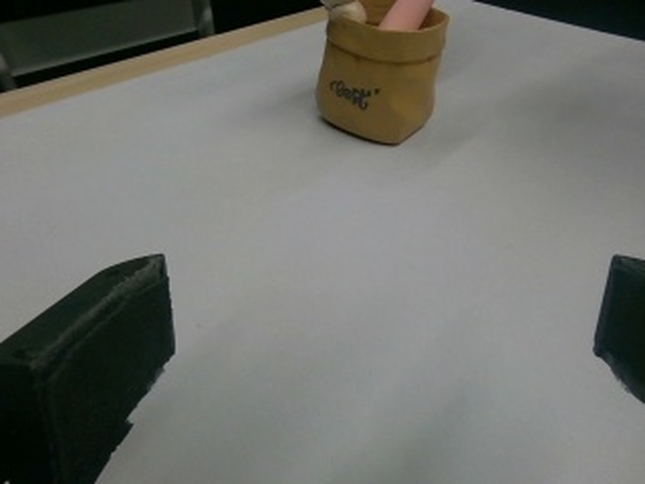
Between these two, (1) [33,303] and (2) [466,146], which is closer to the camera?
(1) [33,303]

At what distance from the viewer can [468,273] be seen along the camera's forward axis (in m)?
0.217

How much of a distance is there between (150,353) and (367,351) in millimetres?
118

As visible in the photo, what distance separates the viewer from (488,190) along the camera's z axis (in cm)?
27.0

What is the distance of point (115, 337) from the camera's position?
70mm

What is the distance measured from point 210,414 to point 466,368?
0.102 m

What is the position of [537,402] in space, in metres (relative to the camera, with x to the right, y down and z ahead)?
(0.084, 0.063, 0.166)

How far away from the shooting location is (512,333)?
0.190m

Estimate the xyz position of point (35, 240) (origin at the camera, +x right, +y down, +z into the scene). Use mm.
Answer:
(-145, -1, 228)

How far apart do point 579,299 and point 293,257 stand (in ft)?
0.465

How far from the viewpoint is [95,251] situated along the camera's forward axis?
22.4 centimetres

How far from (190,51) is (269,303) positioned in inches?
15.45

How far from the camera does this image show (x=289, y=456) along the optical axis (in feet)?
0.494

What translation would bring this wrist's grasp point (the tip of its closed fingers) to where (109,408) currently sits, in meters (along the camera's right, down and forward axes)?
(-0.048, 0.018, -0.045)

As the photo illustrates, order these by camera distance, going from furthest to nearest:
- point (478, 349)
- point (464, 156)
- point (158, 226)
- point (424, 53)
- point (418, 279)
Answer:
point (464, 156) > point (424, 53) > point (158, 226) > point (418, 279) > point (478, 349)

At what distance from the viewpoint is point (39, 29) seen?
1.416 m

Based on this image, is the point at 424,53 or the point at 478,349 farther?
the point at 424,53

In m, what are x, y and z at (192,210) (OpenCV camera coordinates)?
(-0.072, -0.017, 0.249)

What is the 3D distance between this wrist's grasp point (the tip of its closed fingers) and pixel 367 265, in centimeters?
10.8

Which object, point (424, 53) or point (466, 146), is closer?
point (424, 53)

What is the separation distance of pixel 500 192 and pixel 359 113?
106 millimetres

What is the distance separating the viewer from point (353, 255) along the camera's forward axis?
225 mm

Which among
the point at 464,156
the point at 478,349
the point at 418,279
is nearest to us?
the point at 478,349

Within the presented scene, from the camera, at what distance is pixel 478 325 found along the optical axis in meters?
0.193

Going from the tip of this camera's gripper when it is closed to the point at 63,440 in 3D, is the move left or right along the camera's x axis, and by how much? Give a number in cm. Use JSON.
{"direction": "left", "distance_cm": 4.9}

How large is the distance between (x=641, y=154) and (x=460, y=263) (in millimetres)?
202

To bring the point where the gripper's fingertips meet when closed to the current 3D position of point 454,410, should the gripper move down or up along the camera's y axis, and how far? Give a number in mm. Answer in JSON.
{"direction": "down", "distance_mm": 57}
